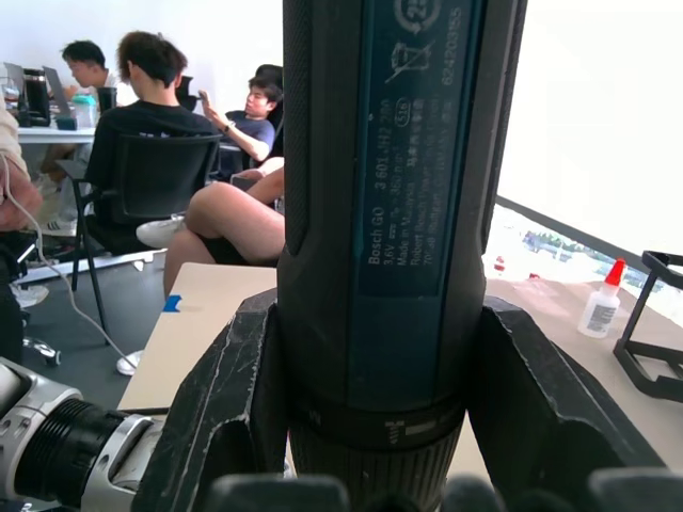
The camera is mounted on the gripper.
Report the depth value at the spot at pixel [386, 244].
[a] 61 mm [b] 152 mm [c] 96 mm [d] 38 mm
a

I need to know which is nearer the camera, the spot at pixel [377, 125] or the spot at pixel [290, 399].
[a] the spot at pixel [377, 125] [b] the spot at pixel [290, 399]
a

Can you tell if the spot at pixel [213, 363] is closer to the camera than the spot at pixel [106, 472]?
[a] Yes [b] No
a

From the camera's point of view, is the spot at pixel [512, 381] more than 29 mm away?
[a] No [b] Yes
b

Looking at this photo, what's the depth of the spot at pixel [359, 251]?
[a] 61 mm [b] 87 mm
a

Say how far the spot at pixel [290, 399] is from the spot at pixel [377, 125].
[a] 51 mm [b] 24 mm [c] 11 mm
a

